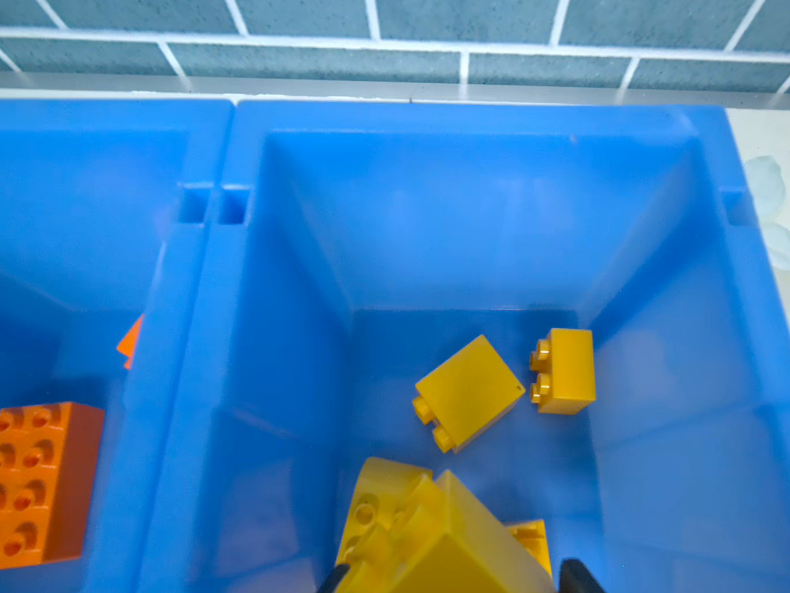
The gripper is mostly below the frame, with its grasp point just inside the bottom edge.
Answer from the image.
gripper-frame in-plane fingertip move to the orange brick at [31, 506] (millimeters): 173 left; 37 down
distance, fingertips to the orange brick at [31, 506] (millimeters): 185
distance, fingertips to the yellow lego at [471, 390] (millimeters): 87
